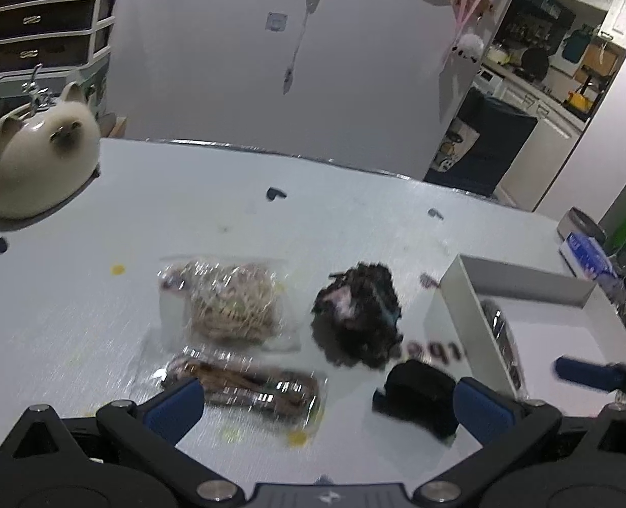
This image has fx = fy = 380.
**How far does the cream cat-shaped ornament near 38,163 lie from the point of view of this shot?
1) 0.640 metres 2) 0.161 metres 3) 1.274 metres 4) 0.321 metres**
4)

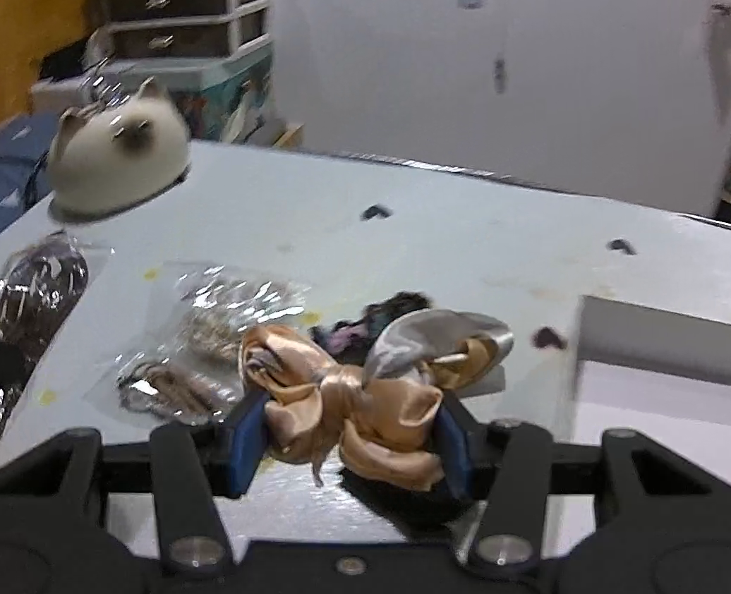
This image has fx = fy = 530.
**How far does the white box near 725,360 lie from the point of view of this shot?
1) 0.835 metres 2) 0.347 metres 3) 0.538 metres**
2)

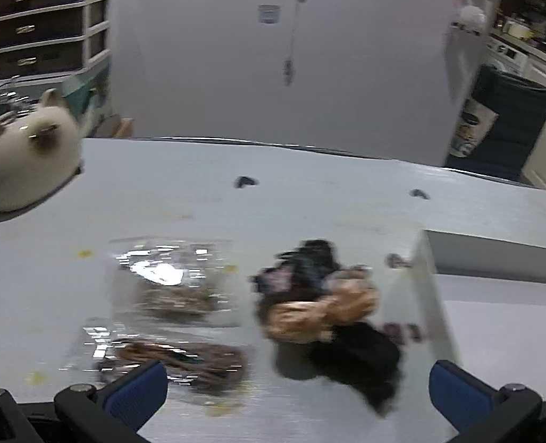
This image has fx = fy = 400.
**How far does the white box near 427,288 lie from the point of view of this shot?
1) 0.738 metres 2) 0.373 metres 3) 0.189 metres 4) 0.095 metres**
2)

